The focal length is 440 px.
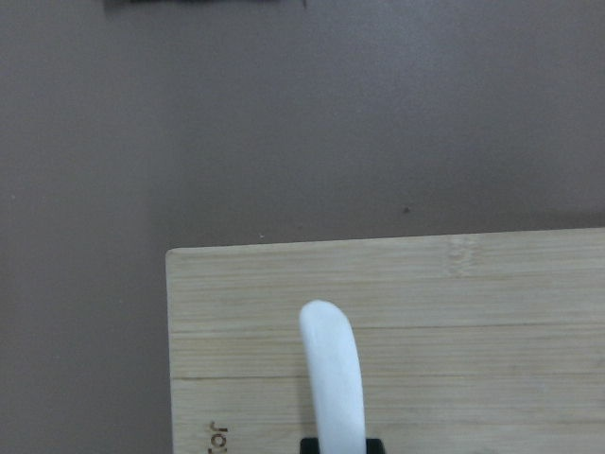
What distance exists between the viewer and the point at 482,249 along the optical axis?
0.670ft

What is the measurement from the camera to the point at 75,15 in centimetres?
24.6

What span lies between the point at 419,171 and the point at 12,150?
0.227 m

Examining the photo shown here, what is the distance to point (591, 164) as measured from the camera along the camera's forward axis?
0.214 m

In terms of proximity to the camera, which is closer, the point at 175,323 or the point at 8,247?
the point at 175,323

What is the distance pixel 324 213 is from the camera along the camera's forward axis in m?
0.228

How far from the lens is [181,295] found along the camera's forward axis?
22.0cm

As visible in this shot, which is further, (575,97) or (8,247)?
(8,247)

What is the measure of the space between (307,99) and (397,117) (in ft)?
0.157

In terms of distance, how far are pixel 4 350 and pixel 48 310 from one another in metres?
0.036

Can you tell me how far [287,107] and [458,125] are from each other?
0.089 meters

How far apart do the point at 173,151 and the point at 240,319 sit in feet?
0.321

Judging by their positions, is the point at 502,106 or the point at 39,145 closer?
the point at 502,106

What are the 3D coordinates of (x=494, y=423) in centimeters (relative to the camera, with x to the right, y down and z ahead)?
(8.8, 9.1, 20.1)

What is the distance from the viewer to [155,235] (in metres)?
0.238

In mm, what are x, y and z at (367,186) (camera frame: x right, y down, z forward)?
(33, -20, 227)

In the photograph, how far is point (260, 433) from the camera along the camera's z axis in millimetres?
212

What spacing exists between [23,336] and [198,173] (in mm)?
136

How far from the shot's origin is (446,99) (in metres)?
0.223

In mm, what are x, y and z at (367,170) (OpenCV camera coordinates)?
(33, -28, 227)

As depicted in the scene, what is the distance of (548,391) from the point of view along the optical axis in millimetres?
199
